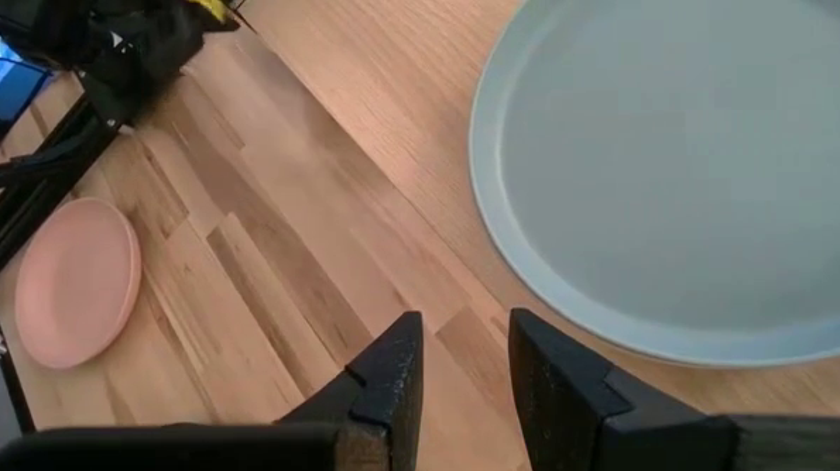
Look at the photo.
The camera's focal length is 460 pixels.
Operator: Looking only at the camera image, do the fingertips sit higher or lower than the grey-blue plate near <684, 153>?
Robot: lower
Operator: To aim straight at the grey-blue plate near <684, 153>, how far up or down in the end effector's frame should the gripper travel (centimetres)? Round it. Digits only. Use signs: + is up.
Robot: 3
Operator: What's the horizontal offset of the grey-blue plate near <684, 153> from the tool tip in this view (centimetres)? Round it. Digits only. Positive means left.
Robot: -10
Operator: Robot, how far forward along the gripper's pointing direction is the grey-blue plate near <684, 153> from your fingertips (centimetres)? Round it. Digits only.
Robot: 10
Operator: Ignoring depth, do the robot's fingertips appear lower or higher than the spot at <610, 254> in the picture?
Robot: lower
